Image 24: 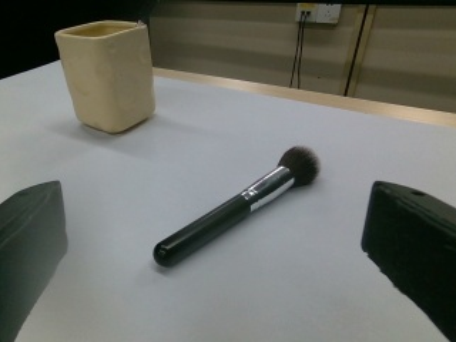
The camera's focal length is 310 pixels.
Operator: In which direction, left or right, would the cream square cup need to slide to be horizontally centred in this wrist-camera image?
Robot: right
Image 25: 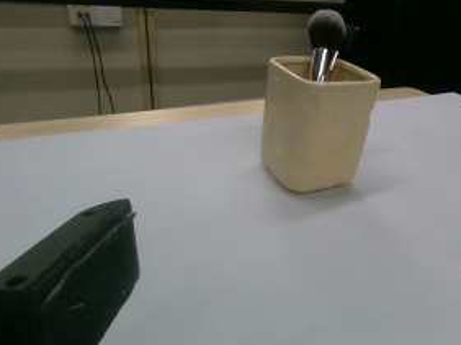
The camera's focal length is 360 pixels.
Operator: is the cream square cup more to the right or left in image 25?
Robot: right
